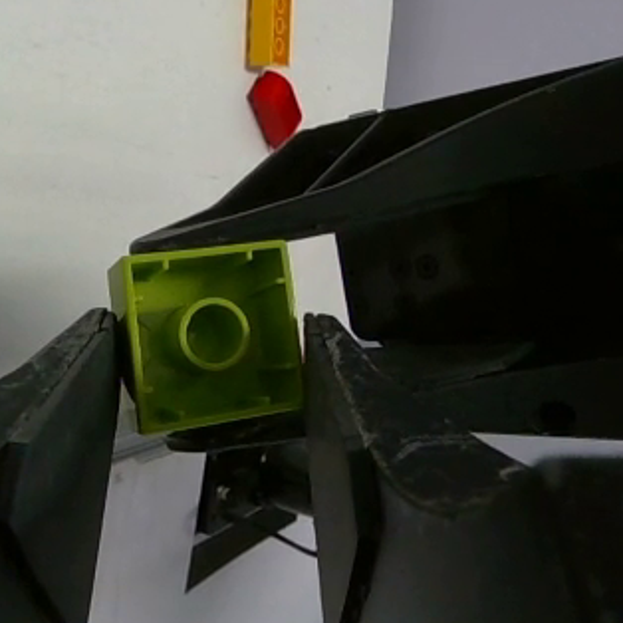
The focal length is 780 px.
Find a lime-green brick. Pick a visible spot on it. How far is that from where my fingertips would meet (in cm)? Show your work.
Where the fingertips would meet: pixel (211, 331), depth ~ 14.9 cm
Lime-green brick: pixel (207, 324), depth ~ 14.7 cm
Forward = object depth - fingertip depth = 14.7 - 14.9 = -0.2 cm
Right of the fingertips ~ -0.1 cm
Down from the fingertips ~ -0.2 cm
Straight-line distance = sqrt(forward**2 + right**2 + down**2) = sqrt((-0.2)**2 + (-0.1)**2 + (-0.2)**2) = 0.3 cm
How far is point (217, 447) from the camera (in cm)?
15.5
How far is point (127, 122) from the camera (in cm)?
49.4
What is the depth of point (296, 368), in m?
0.146
